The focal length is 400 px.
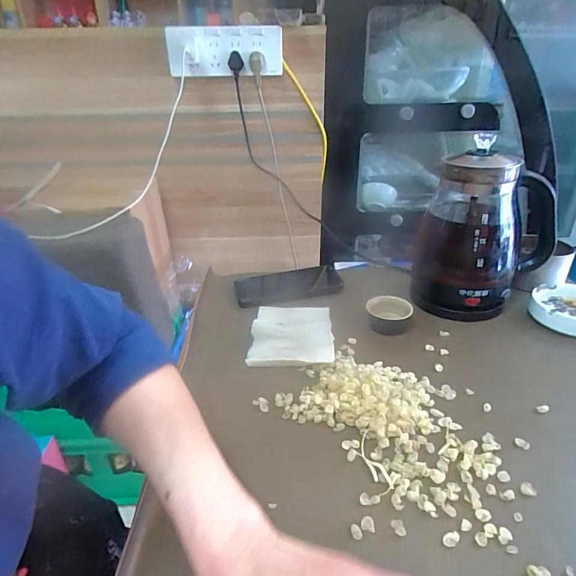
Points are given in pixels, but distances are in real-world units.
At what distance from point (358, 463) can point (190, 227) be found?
80.7 cm

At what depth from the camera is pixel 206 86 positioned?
853 millimetres

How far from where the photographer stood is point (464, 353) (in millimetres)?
484

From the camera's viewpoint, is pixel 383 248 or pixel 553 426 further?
pixel 383 248

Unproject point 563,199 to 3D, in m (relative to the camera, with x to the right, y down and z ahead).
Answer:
(1.366, -0.439, 1.982)

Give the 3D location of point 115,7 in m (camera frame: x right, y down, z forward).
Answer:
(-0.726, -1.180, 1.683)

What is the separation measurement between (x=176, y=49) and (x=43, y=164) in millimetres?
378

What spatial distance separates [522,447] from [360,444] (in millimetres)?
145

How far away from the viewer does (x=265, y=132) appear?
0.914 meters

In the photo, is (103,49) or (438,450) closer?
(438,450)

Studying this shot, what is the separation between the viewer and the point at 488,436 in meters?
0.368

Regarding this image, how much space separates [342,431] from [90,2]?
201.4 centimetres

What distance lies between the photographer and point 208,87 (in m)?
0.854

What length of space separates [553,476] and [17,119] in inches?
43.34

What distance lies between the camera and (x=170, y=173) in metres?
0.942

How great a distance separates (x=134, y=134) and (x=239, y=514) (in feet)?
2.858

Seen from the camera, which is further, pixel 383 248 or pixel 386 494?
pixel 383 248

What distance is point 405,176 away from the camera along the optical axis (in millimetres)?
1531

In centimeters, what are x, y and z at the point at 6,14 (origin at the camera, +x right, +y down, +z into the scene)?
(-121.5, -118.4, 172.9)

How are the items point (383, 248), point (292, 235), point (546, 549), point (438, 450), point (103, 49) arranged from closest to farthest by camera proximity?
1. point (546, 549)
2. point (438, 450)
3. point (103, 49)
4. point (292, 235)
5. point (383, 248)

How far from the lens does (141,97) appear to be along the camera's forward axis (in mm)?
867

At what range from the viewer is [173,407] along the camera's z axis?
29.8 cm

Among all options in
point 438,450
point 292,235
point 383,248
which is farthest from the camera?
point 383,248
